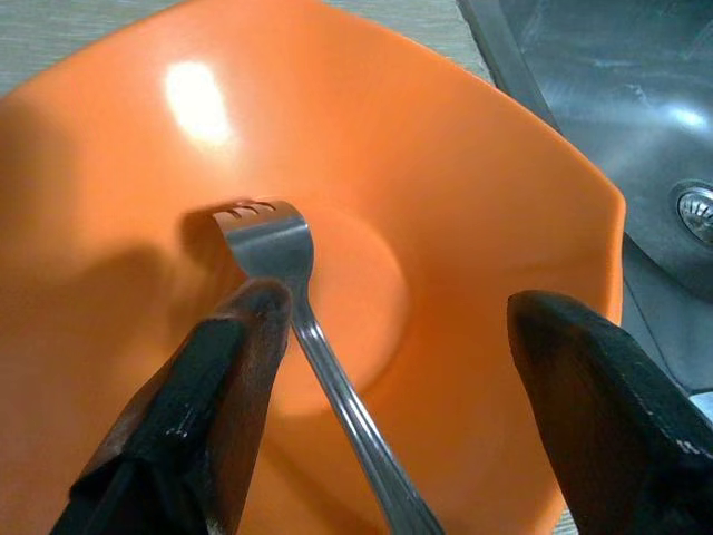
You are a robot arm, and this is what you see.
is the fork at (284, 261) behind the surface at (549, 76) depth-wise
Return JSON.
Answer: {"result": false}
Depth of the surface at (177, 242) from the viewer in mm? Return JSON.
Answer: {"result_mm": 158}
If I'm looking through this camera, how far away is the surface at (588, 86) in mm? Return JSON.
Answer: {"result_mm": 522}
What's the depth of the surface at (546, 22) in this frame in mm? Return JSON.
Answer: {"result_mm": 436}
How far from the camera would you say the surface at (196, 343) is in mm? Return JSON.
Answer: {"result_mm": 72}
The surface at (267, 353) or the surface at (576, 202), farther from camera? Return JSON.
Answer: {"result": "surface at (576, 202)"}
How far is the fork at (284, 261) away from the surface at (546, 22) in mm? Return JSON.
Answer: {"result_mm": 419}
